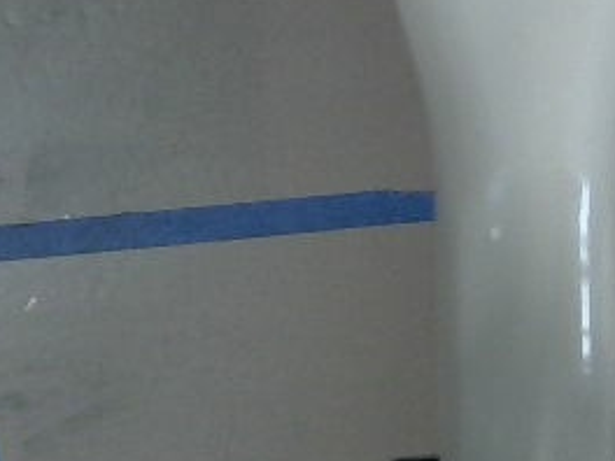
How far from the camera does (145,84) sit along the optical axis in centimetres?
26.0

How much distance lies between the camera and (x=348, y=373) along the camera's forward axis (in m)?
0.297

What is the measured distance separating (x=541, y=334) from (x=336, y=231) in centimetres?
14.1

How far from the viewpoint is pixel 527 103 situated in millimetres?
135

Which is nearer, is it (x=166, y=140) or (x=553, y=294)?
(x=553, y=294)

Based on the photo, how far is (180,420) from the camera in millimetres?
306

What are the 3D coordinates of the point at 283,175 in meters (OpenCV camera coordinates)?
(-0.006, -0.014, 0.270)

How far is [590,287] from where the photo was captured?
139mm

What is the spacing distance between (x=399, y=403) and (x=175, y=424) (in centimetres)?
6.1

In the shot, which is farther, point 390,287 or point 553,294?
point 390,287

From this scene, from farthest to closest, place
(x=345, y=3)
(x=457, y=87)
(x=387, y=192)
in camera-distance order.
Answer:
(x=387, y=192) → (x=345, y=3) → (x=457, y=87)

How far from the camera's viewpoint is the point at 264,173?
0.270m

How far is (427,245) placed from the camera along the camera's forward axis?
0.278 m

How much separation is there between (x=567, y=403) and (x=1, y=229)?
17.9cm

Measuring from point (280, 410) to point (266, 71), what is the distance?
3.89 inches

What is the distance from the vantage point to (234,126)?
0.264m

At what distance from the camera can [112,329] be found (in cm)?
29.3

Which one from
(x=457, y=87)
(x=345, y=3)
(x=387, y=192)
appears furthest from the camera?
(x=387, y=192)

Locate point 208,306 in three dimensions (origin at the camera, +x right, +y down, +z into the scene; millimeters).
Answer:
(-25, 19, 289)

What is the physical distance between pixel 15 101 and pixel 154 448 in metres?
0.105

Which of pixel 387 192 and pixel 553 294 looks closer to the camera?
pixel 553 294

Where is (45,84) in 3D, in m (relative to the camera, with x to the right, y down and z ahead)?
(-0.061, -0.035, 0.261)
